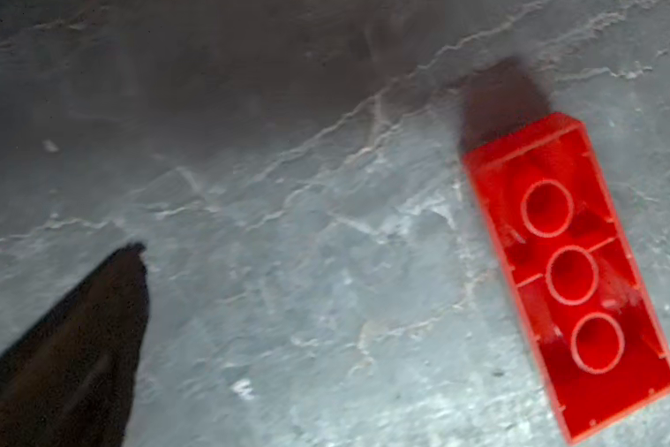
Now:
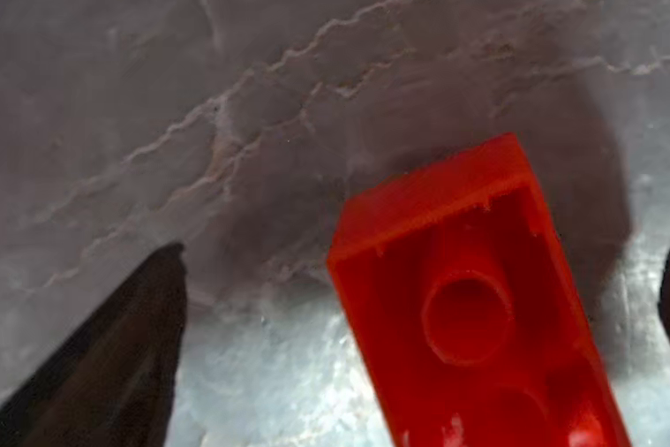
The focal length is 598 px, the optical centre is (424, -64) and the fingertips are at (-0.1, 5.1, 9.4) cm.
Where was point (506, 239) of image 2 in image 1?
[567, 162]
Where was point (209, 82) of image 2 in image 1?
[370, 85]
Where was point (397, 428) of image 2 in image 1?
[513, 274]
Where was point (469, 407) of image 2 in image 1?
[551, 262]
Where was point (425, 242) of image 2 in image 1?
[522, 163]
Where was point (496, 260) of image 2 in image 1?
[563, 174]
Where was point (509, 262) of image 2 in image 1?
[570, 176]
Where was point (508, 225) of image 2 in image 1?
[568, 153]
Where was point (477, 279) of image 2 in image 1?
[552, 185]
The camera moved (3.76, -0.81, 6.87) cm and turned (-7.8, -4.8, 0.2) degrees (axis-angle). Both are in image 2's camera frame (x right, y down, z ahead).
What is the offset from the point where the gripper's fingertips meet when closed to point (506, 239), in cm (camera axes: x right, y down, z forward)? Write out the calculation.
In image 1: (567, 162)
Lens distortion: small
Corrected for the turn = (567, 162) rotated by (7.8, 4.8, -0.2) degrees = (615, 76)
Disparity in y = 76 − 239 = -163 px
Pixels from centre = 76 − (-64) = 140 px
Depth = (focal length × move down − pixels from centre × move ahead) ÷ disparity = (598 × (-0.81) − 140 × 6.87) ÷ (-163) = (-484.38 − 961.8) ÷ (-163) = -1446.18 ÷ (-163) = 8.9 cm
Right of the camera ≈ 1.2 cm
Down from the camera ≈ 4.2 cm
Offset = (right, down, depth) − fingertips = (1.2, 4.2, 8.9) − (-0.1, 5.1, 9.4) = (1.3, -0.9, -0.5) cm
Would closing now pinch that exact spot? maybe
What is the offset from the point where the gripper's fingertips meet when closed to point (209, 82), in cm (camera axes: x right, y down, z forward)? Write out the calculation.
In image 1: (370, 85)
Lens distortion: small
Corrected for the turn = (370, 85) rotated by (7.8, 4.8, -0.2) degrees = (421, 1)
Disparity in x = 421 − 209 = 212 px
Pixels from centre = 421 − 424 = -3 px
Depth = (focal length × move right − pixels from centre × move ahead) ÷ disparity = (598 × 3.76 − (-3) × 6.87) ÷ 212 = (2248.48 − (-20.61)) ÷ 212 = 2269.09 ÷ 212 = 10.7 cm
Right of the camera ≈ -3.9 cm
Down from the camera ≈ 2.4 cm
Offset = (right, down, depth) − fingertips = (-3.9, 2.4, 10.7) − (-0.1, 5.1, 9.4) = (-3.8, -2.7, 1.3) cm
Would closing now pinch that exact spot? no
